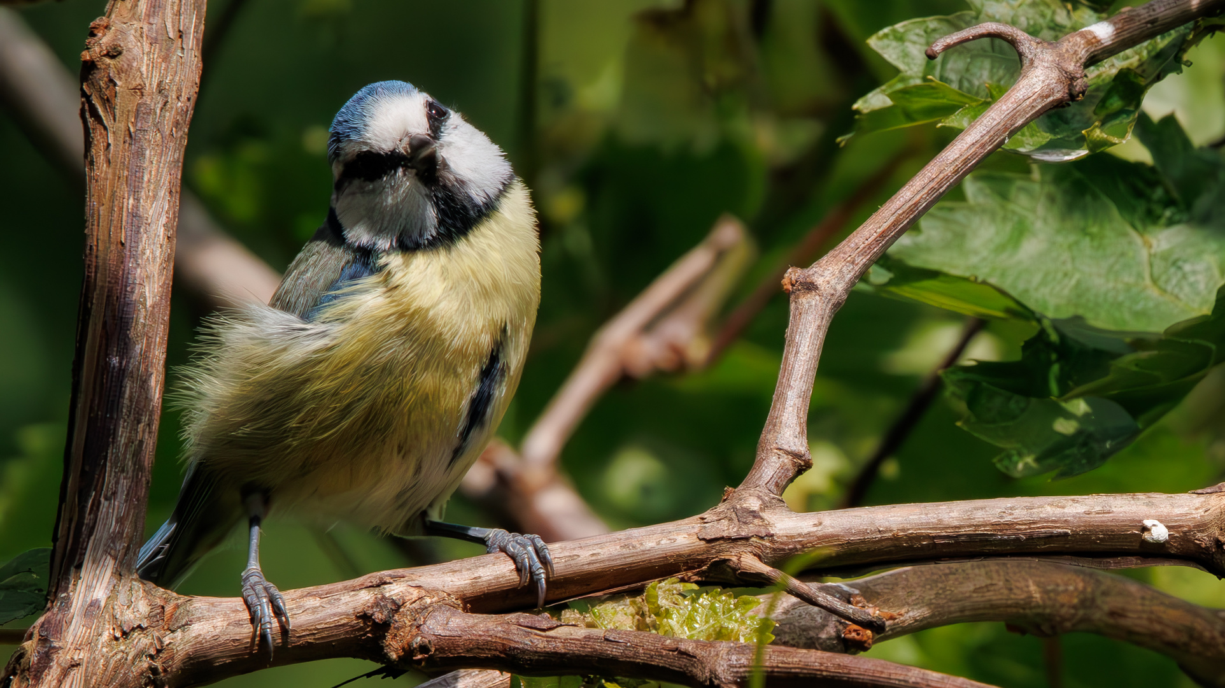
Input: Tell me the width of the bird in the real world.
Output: About 6.4 centimetres
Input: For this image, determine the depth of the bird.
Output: About 20.2 centimetres
